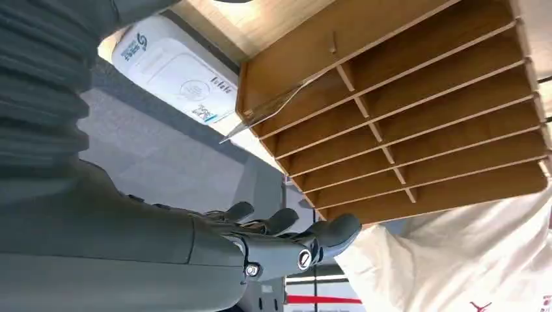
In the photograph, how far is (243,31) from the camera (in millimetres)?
243

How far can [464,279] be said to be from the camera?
1.988ft

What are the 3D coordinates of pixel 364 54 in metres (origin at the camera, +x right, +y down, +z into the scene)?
(0.066, -0.078, 0.210)

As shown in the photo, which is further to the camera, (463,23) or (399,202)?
(399,202)

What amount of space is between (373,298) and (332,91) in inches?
23.35

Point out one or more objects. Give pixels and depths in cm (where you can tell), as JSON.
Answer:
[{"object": "white card reader", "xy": [172, 68], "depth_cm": 25.5}, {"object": "thin clear plate", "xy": [263, 116]}, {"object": "box", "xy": [416, 123], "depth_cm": 20.6}]

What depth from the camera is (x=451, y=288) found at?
0.606 m

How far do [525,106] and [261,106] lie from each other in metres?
0.183

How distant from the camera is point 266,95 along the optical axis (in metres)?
0.222

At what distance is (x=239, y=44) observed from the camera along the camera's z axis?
25.4cm

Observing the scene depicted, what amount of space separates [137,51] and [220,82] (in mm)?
77

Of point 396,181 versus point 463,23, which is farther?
point 396,181

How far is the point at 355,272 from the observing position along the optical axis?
0.652 metres

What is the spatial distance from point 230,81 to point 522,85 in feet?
0.716

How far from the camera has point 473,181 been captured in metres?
0.231

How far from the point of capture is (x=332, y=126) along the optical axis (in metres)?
0.226

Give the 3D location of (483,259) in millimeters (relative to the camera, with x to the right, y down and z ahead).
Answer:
(452, 221, 608)

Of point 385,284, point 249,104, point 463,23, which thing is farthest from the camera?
point 385,284
